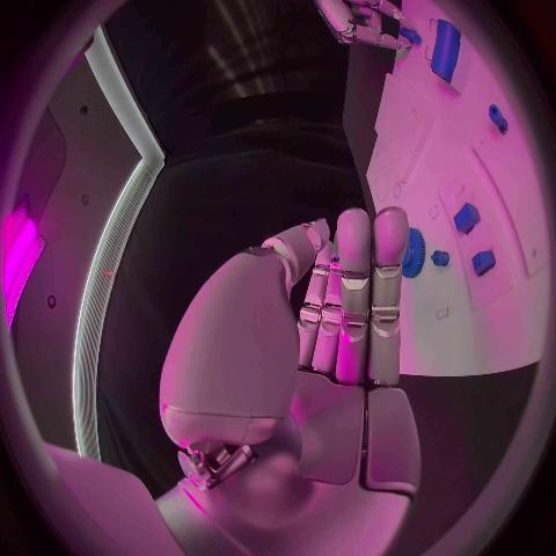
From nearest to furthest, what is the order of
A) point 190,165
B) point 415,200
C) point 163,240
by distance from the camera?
point 415,200 → point 163,240 → point 190,165

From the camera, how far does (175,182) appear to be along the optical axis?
1000 millimetres

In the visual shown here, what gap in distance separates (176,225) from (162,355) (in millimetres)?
606

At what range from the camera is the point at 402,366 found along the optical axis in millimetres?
194

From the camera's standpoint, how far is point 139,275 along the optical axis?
0.782 m

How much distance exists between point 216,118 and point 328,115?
915 mm

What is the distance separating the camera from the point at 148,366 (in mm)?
598

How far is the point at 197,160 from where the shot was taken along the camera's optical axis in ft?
3.340

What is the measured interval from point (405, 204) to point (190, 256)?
84.4 cm

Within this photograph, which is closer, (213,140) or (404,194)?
(404,194)

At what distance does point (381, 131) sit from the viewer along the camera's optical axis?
0.233m

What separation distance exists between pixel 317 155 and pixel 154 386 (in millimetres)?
1301

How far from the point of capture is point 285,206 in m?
0.691

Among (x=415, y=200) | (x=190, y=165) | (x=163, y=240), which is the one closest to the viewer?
(x=415, y=200)

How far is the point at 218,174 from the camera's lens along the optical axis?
0.879 m

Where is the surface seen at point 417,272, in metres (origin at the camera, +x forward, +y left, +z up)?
(0.173, -0.197, 0.006)

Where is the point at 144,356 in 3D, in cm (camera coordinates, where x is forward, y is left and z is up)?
(61.6, 73.4, -33.7)

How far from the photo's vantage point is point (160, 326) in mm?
647

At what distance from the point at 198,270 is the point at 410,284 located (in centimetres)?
76.8

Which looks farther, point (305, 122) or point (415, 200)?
point (305, 122)

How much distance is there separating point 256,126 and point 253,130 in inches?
1.81

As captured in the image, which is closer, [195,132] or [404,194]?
[404,194]

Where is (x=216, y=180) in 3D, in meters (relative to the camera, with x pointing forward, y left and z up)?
(0.864, 0.401, 0.494)
